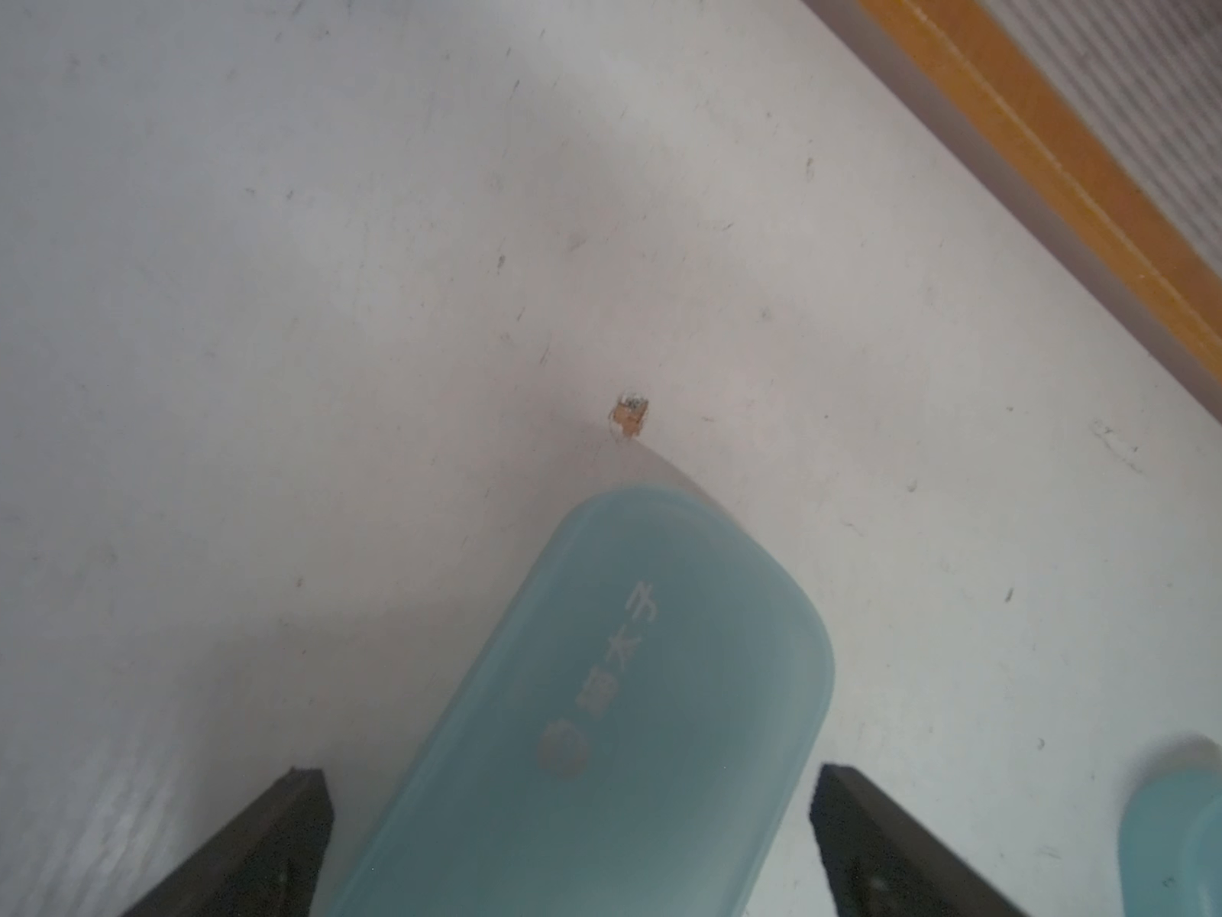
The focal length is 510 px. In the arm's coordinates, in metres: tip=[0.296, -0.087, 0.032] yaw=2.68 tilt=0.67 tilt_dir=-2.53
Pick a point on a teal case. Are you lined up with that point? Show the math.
Teal case: at (601, 781)
Going straight down, the gripper lands at: (525, 755)
Error right in the image ≈ 0.017 m
Error up in the image ≈ -0.007 m
Image right, in the arm's axes = (cos(yaw), sin(yaw)) = (cos(2.68), sin(2.68)) = (-0.895, 0.445)
Image up, in the arm's axes = (-sin(yaw), cos(yaw)) = (-0.445, -0.895)
Move = error right · image right + error up · image up = 0.017 · (-0.895, 0.445) + (-0.007) · (-0.445, -0.895) = (-0.012, 0.014) m
Target = tip + move = (0.296, -0.087) + (-0.012, 0.014) = (0.284, -0.073) m
Length of the move = √((-0.012)² + 0.014²) = 0.018 m
Lined up (within 0.02 m)? 0.018 < 0.02, so yes
